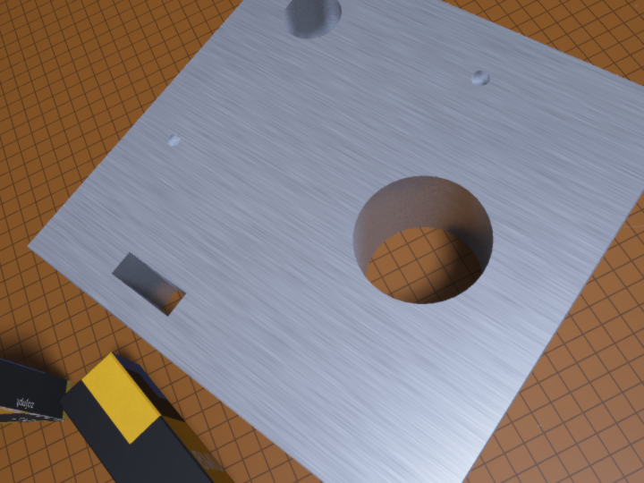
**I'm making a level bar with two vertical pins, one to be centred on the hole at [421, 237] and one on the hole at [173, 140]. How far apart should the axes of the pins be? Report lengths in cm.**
11.6

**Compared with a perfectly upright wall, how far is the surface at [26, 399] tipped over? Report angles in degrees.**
0

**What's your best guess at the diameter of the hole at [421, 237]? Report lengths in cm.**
5.2

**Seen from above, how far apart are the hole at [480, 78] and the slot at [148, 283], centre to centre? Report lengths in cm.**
15.8

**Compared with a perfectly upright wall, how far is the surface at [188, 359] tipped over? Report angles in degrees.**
90

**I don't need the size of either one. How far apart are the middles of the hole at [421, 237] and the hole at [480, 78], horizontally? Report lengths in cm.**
7.4

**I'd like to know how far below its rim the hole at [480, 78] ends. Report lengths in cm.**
0.8

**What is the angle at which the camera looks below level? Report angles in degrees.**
66

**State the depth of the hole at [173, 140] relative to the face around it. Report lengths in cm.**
0.5

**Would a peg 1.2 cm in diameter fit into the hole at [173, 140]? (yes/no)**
no

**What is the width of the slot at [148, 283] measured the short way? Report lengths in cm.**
1.1

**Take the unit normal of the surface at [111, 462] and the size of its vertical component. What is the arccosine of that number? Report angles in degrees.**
0

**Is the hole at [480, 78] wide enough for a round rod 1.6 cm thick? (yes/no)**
no

